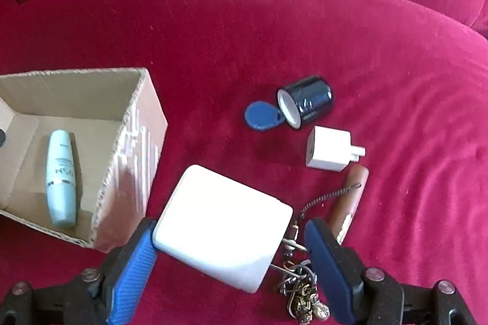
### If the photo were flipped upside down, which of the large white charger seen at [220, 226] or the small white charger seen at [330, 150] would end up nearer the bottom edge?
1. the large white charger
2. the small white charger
2

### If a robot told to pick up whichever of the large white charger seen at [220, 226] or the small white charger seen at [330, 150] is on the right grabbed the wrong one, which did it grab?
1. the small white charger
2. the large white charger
2

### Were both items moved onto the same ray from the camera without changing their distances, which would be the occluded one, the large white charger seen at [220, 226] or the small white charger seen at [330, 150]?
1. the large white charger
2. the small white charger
2

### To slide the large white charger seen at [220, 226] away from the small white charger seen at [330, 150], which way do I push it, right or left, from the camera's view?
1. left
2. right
1

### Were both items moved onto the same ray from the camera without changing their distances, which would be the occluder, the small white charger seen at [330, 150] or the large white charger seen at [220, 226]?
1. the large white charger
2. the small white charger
1

